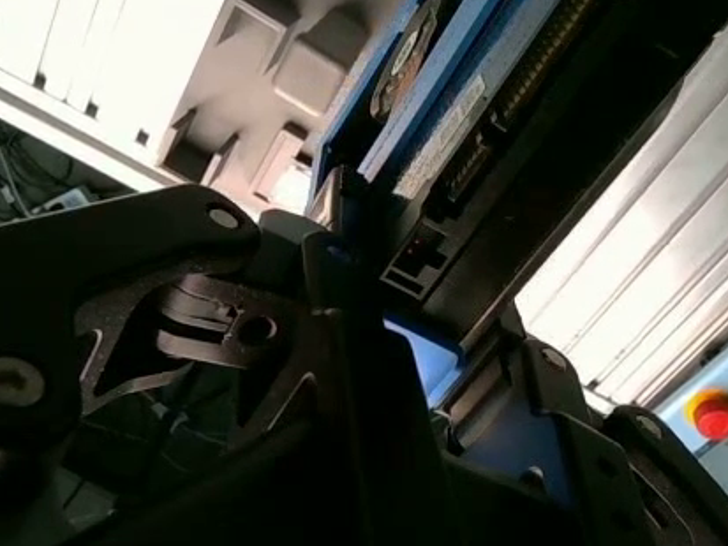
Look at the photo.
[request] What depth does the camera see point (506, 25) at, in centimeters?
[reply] I'd say 12.3 cm.
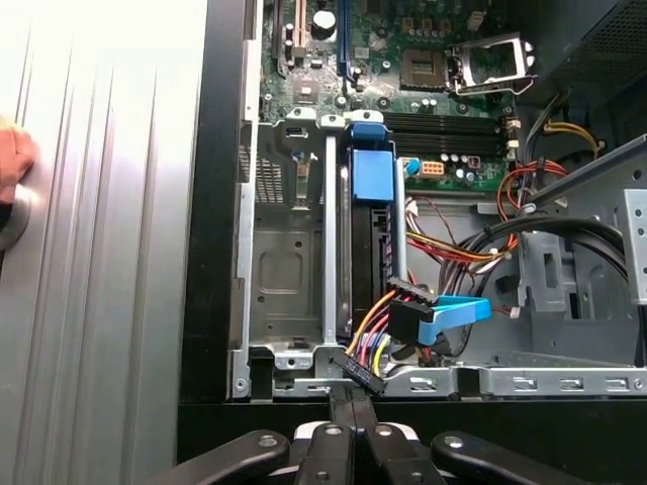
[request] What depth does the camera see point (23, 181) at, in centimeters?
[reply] I'd say 34.3 cm.
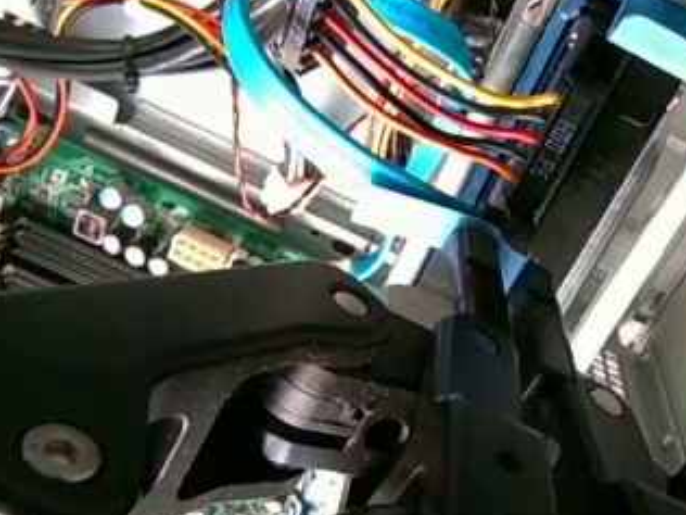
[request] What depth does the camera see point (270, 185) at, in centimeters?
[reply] I'd say 32.3 cm.
